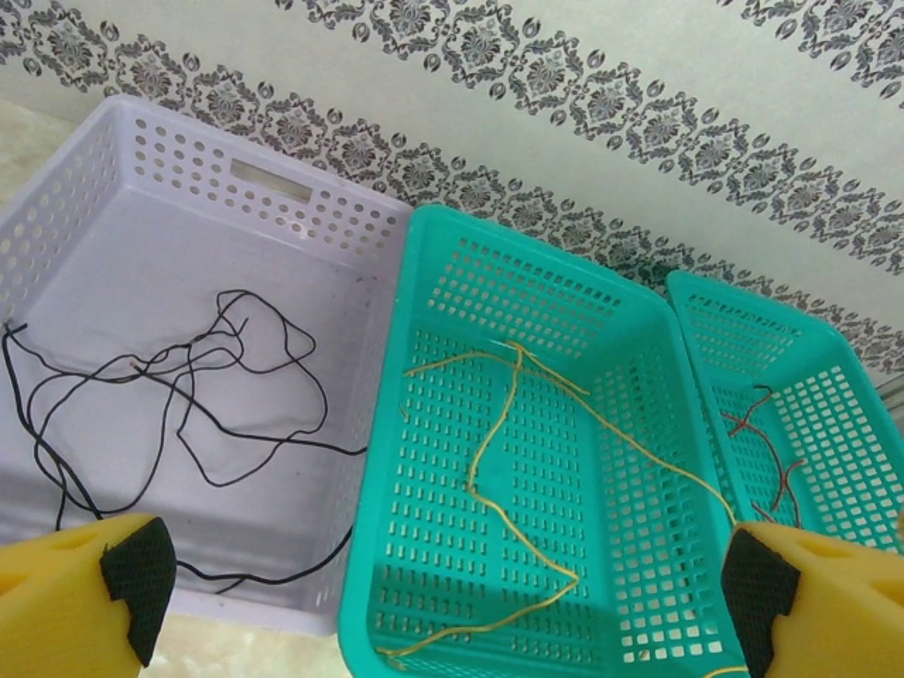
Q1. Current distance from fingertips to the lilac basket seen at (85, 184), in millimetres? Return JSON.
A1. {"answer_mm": 435}

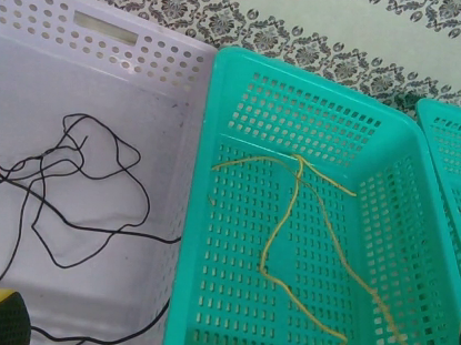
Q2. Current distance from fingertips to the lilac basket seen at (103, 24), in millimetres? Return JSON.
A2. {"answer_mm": 429}

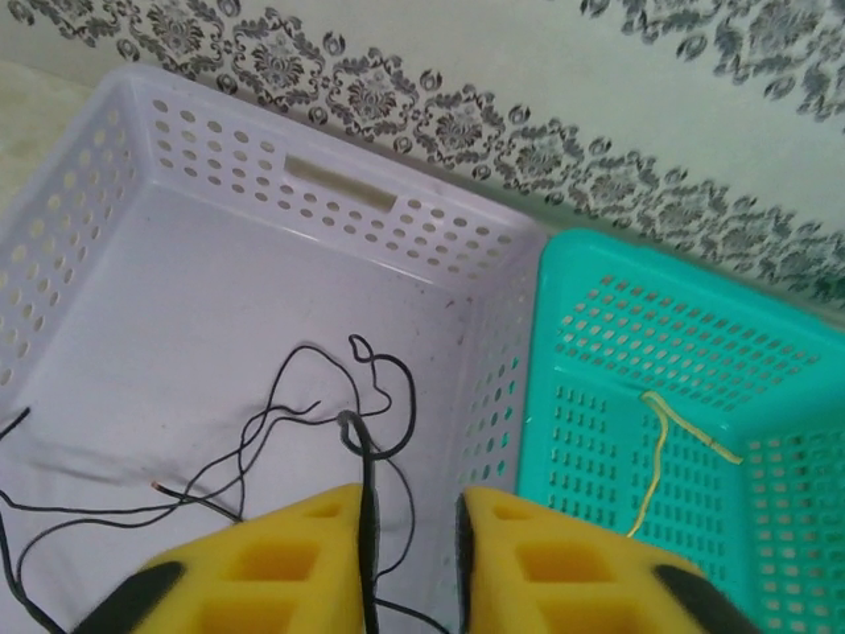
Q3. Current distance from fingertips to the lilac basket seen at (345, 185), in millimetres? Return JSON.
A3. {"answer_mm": 245}

